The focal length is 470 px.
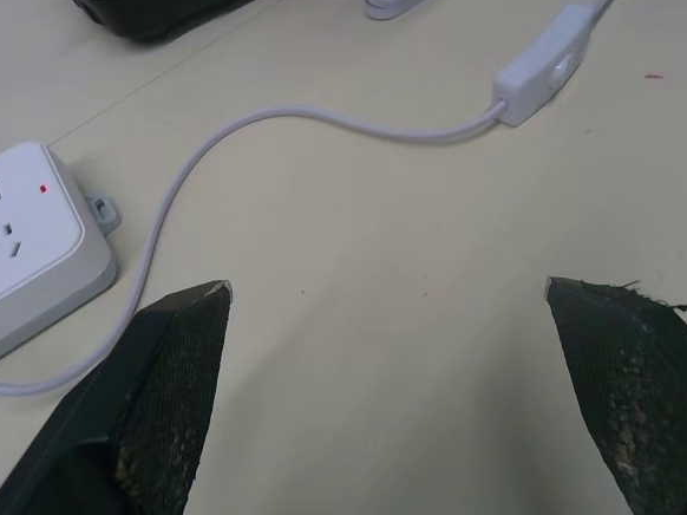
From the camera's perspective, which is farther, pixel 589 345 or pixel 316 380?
pixel 316 380

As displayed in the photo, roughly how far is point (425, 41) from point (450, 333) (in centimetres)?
17.6

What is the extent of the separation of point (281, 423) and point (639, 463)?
0.101 meters

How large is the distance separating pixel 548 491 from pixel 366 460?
0.049 meters

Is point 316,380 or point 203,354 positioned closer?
point 203,354

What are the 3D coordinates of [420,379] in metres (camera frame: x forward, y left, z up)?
(0.147, -0.024, -0.039)

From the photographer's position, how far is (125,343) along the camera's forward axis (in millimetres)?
69

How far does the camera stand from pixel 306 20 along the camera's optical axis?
0.970ft

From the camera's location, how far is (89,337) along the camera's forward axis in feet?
0.628

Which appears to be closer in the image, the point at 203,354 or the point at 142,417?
the point at 142,417

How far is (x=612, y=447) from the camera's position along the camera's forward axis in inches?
3.01

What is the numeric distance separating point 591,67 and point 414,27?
0.101 m

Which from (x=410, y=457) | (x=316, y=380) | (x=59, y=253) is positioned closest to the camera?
(x=410, y=457)

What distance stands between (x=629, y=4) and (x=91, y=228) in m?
0.281

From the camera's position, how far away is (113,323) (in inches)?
7.58

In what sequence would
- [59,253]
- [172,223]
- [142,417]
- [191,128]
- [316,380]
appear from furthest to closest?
1. [191,128]
2. [172,223]
3. [59,253]
4. [316,380]
5. [142,417]

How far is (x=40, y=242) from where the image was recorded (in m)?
0.186

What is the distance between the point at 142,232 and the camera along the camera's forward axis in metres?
0.217

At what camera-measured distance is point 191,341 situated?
8.0 centimetres

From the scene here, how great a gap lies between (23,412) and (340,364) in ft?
0.409

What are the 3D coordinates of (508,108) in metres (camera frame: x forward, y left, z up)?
(0.196, -0.070, 0.064)

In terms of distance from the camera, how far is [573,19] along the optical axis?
193 mm

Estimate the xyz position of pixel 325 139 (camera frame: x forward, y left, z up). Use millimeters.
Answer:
(224, 9, 57)
